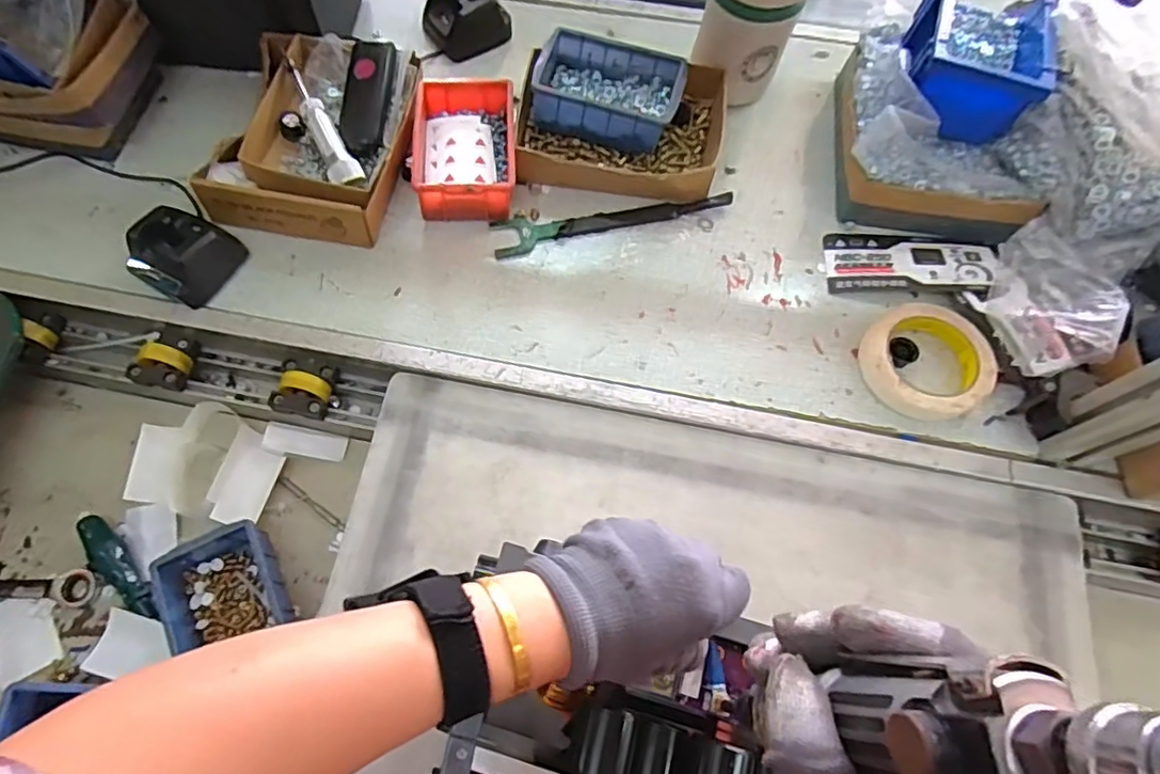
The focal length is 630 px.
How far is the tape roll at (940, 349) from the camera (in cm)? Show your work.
Endpoints: (856, 364), (998, 364)
True span ≈ 12.5 cm
Apparent span = 998 − 856 = 142 px
Distance from the camera = focal length × true span / apparent span = 630 × 12.5 / 142 = 55.5 cm
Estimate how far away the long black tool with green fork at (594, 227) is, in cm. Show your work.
Endpoints: (494, 249), (731, 191)
True span ≈ 24.4 cm
Apparent span = √((731 − 494)² + (249 − 191)²) = 244 px
Distance from the camera = focal length × true span / apparent span = 630 × 24.4 / 244 = 63.0 cm
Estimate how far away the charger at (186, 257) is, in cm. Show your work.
Endpoints: (132, 224), (226, 284)
True span ≈ 10.5 cm
Apparent span = √((226 − 132)² + (284 − 224)²) = 112 px
Distance from the camera = focal length × true span / apparent span = 630 × 10.5 / 112 = 59.1 cm
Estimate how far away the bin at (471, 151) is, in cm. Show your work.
Endpoints: (462, 79), (462, 221)
True span ≈ 14.5 cm
Apparent span = 221 − 79 = 142 px
Distance from the camera = focal length × true span / apparent span = 630 × 14.5 / 142 = 64.3 cm
